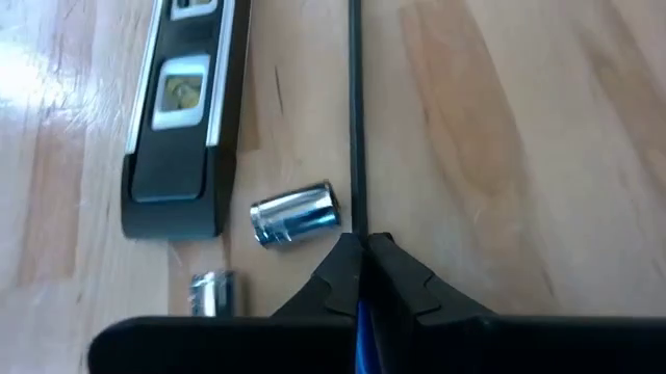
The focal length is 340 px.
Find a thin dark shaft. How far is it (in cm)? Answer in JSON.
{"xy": [357, 114], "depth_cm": 12.5}
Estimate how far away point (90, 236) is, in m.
0.14
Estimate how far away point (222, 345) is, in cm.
3.5
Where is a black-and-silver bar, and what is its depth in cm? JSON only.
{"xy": [179, 166], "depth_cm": 12.0}
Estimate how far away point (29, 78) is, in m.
0.18
